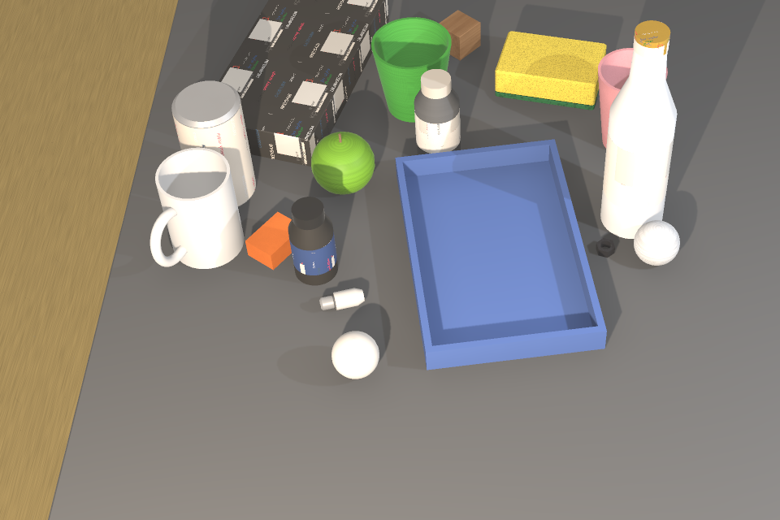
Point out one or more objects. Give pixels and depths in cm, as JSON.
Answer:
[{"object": "nut", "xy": [605, 244], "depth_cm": 129.4}, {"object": "ball", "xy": [355, 354], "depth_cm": 118.0}]

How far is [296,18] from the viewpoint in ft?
4.89

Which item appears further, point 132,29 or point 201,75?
point 132,29

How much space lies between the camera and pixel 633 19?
1517mm

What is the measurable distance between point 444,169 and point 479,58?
18.3 centimetres

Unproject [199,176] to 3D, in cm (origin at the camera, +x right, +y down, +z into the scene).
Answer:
(-18.5, -8.1, 130.7)

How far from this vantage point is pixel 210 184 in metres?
1.31

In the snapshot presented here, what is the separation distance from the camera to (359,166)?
132.4 cm

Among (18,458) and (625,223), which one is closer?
(625,223)

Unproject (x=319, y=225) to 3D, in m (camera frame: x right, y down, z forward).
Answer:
(-0.065, -0.032, 1.237)

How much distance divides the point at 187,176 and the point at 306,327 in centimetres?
19.3

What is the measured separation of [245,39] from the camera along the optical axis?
4.829 ft

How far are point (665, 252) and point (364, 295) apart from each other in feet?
0.93

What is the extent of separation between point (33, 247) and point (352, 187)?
1.41 metres

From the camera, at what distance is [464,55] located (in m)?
1.49

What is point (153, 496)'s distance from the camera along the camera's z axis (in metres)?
1.14

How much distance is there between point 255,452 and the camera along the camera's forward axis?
116.5cm

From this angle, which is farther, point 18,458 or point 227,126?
point 18,458
